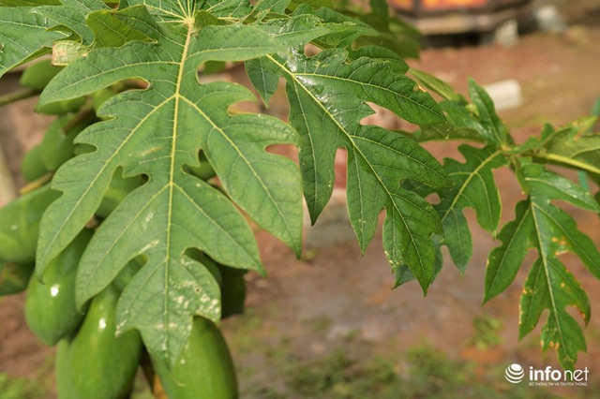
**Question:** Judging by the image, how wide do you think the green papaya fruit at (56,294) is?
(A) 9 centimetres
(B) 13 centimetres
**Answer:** A

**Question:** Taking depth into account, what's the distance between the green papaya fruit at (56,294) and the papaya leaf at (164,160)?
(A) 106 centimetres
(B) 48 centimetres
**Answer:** B

